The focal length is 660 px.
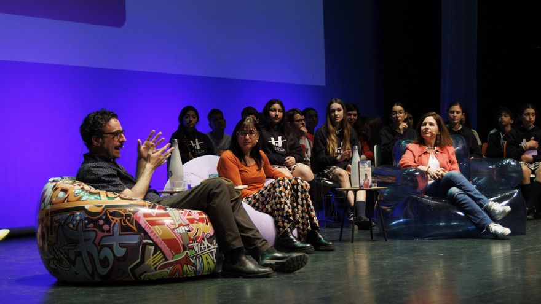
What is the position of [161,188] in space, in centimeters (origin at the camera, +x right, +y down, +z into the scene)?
(-121, 41, 735)

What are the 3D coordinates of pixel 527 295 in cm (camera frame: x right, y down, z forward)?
(109, 61, 282)

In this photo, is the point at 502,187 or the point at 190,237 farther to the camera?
the point at 502,187

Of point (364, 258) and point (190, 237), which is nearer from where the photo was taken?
point (190, 237)

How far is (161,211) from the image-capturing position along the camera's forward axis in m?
3.42

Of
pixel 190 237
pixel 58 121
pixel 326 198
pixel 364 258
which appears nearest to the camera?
pixel 190 237

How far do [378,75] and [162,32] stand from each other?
3.83m

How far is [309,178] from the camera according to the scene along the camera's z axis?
247 inches

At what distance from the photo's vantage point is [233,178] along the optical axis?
4.57m

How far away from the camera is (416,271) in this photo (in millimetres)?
3541

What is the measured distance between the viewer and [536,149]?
23.3 ft

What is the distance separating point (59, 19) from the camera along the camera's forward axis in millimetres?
6445

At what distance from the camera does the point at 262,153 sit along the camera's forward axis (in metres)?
4.90

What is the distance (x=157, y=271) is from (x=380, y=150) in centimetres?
402

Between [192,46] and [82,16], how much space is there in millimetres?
1318

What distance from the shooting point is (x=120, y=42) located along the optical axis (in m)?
6.85

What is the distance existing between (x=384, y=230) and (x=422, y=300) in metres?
2.39

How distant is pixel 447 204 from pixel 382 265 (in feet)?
5.30

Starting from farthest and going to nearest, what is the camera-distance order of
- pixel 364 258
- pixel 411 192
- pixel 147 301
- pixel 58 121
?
pixel 58 121, pixel 411 192, pixel 364 258, pixel 147 301

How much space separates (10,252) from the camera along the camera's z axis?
5.07 meters

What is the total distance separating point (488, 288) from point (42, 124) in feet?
15.1

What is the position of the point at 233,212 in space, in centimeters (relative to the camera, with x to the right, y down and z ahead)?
(-20, 33, 363)

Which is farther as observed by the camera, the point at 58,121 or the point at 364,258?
the point at 58,121
